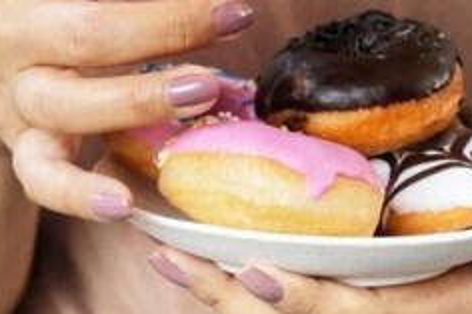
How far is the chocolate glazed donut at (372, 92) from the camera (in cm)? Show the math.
Edges: (255, 85), (464, 85)
Actual size ≈ 9.5 cm
Size in pixels = 464 - 255 = 209 px
Focal length ≈ 1660 px
Depth = focal length · actual size / size in pixels = 1660 · 9.5 / 209 = 75.5 cm
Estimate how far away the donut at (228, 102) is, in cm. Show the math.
Edges: (115, 158), (245, 78)
Actual size ≈ 7.2 cm
Size in pixels = √((245 - 115)² + (158 - 78)²) = 153 px
Depth = focal length · actual size / size in pixels = 1660 · 7.2 / 153 = 78.1 cm
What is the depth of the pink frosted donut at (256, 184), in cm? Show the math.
Edges: (156, 165), (383, 190)
Actual size ≈ 9.7 cm
Size in pixels = √((383 - 156)² + (190 - 165)²) = 228 px
Depth = focal length · actual size / size in pixels = 1660 · 9.7 / 228 = 70.6 cm
